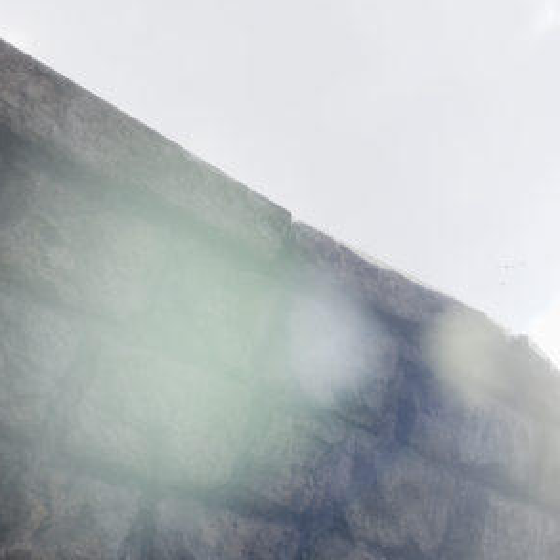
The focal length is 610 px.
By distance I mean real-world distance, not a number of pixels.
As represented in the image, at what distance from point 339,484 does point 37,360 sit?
1107 mm

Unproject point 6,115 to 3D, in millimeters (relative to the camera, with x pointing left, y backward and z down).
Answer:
(764, -2069, -462)

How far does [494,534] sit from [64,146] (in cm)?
221

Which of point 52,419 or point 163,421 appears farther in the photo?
point 163,421

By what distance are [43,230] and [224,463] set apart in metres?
0.92

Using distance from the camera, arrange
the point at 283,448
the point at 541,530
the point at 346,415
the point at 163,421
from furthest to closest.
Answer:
the point at 541,530 > the point at 346,415 > the point at 283,448 > the point at 163,421

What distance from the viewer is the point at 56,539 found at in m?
1.87

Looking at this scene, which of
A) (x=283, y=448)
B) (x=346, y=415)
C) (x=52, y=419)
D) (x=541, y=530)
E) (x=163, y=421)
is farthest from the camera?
(x=541, y=530)

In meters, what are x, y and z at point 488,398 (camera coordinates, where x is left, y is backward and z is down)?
(-0.97, -2.67, 0.55)

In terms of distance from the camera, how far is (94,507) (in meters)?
1.93

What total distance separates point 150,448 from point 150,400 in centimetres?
15

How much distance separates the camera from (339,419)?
2343mm

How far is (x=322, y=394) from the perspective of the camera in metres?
2.34

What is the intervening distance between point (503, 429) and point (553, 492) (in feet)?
1.41

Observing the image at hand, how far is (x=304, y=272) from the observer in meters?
2.38

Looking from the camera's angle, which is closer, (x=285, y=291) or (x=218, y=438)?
(x=218, y=438)

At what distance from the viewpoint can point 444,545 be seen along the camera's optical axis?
2415 millimetres

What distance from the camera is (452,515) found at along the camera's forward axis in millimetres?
2466

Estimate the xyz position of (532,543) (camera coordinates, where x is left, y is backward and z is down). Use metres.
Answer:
(-1.17, -2.57, 1.23)

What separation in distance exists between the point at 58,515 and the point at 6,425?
0.97ft

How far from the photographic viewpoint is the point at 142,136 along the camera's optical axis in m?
2.23

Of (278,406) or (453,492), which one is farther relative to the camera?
(453,492)

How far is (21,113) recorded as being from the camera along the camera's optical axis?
209 cm
